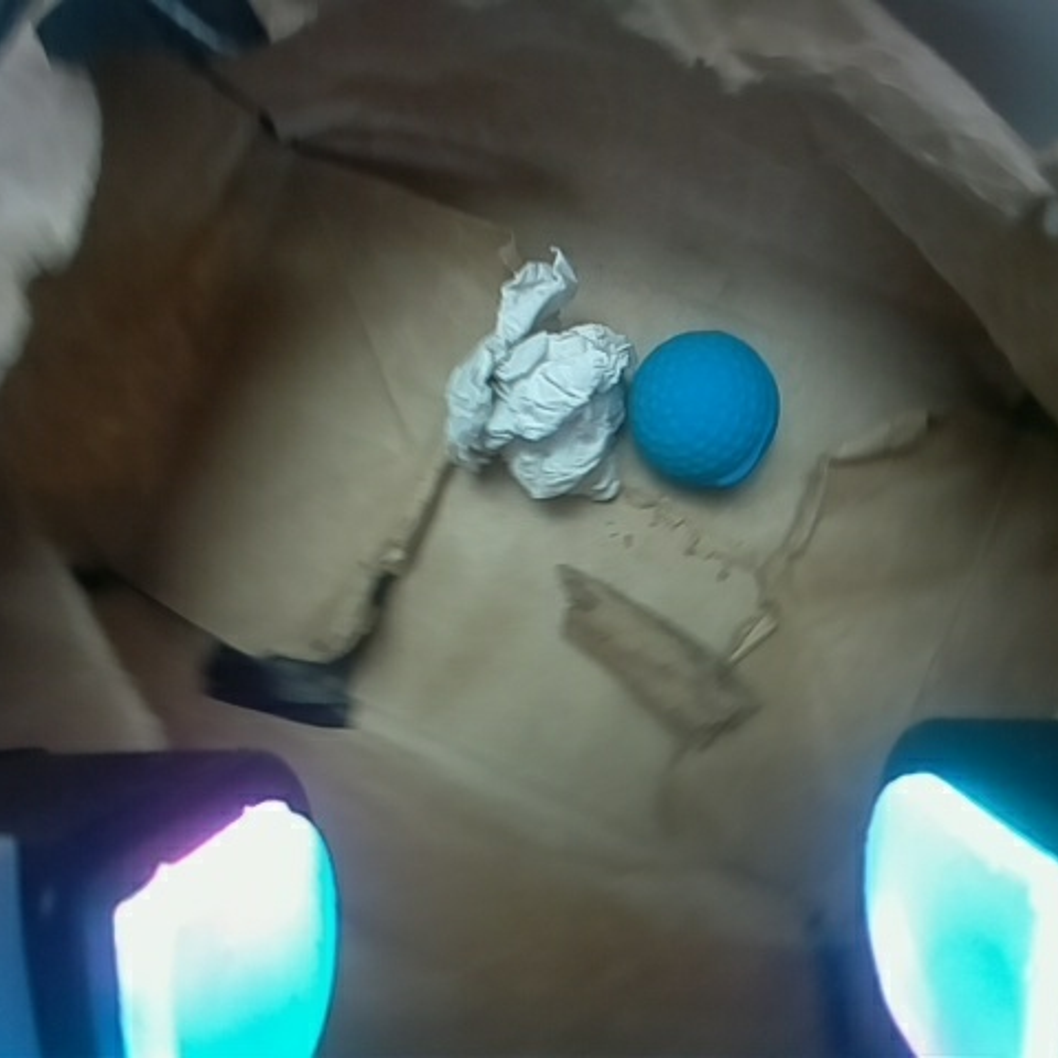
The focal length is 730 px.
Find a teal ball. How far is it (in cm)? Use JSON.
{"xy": [704, 408], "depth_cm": 18.0}
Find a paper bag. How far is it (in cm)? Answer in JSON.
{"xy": [150, 422], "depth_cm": 23.0}
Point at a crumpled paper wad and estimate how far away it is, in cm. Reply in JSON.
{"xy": [538, 408], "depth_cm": 17.6}
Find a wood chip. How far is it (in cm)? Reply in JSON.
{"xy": [655, 653], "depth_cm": 20.2}
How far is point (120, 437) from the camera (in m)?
0.224
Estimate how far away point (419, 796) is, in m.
0.220
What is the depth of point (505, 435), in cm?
18.5
